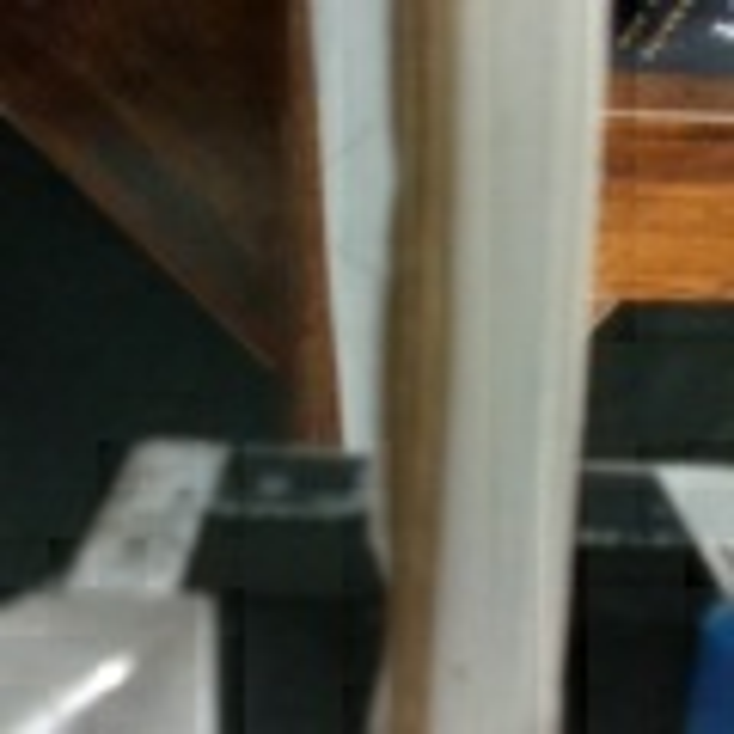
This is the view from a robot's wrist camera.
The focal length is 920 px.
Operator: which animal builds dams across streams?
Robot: a beaver
Operator: Depth to the surface at (315, 308), please. Report lengths in cm. Digits only.
Robot: 21.3
Operator: The surface at (633, 321) vs the surface at (620, 113): how much deeper into the scene is the first (cm)? Digits only.
Robot: 31.6
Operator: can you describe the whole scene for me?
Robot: a pale, whitish upright piece with a brown strip along its left side runs from top to bottom through the middle. behind it are dark, nearly black areas and reddish-brown wood on both sides. there's a shiny silvery-grey object at the bottom left and a bit of blue at the bottom right.
Operator: How far from the point at pixel (675, 198) is the surface at (33, 578) (cm)? Digits only.
Robot: 47.6
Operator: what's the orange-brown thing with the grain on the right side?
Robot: a piece of wood
Operator: So how far away from us is the surface at (657, 100) in this picture (cm)? Digits only.
Robot: 25.4
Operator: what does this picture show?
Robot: a blurry close-up of a pale upright piece with a brown edge, with dark surfaces and reddish-brown wood behind it.
